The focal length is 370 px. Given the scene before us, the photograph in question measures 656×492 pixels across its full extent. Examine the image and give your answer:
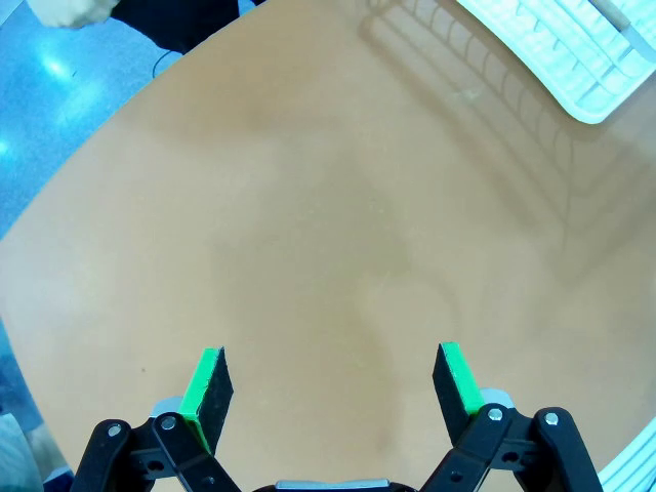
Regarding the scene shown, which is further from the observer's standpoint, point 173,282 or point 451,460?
point 173,282

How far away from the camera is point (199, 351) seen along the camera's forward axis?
12.06 inches

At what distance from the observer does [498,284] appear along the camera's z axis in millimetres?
282

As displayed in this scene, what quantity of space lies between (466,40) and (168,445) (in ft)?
1.268

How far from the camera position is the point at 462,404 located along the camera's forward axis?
10.5cm

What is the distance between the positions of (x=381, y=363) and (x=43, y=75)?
2.200 meters

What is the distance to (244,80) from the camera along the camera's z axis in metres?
0.330

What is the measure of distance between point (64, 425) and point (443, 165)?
486 mm

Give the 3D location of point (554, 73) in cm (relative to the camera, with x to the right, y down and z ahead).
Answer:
(22.4, -17.6, 28.9)

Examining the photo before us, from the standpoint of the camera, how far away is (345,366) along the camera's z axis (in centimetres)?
29.0

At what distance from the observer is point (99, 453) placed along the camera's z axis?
0.239ft

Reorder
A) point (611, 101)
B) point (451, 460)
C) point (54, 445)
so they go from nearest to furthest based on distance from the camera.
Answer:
point (451, 460) → point (611, 101) → point (54, 445)

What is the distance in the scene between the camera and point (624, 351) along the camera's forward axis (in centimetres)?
25.8

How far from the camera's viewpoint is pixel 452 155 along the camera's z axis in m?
0.298

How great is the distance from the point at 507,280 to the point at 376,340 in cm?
11.9

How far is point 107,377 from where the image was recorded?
0.316 meters

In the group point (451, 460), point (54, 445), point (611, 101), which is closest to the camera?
point (451, 460)

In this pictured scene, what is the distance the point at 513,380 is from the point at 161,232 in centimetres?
33.8

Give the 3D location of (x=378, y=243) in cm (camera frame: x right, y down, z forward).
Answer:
(4.2, -0.7, 29.8)

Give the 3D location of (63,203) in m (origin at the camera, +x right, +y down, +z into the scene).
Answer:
(-0.300, -0.055, 0.346)

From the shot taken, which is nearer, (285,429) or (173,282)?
(285,429)

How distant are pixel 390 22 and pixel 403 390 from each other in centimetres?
34.2

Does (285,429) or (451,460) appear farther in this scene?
(285,429)
